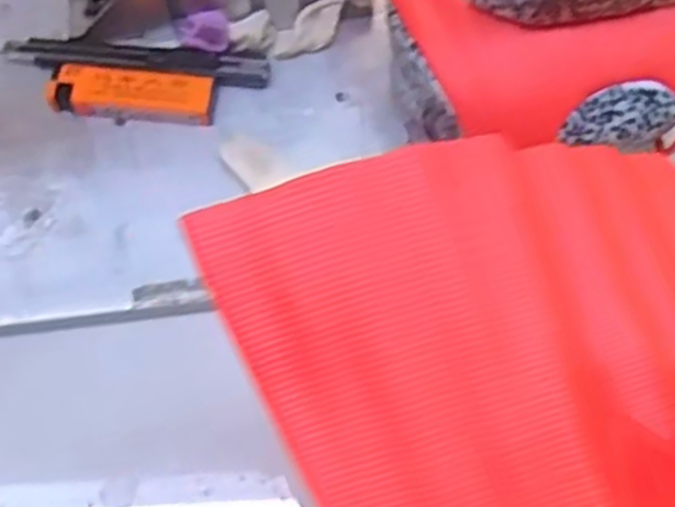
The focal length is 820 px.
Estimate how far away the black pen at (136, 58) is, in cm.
41.1
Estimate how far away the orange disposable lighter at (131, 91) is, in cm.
40.4
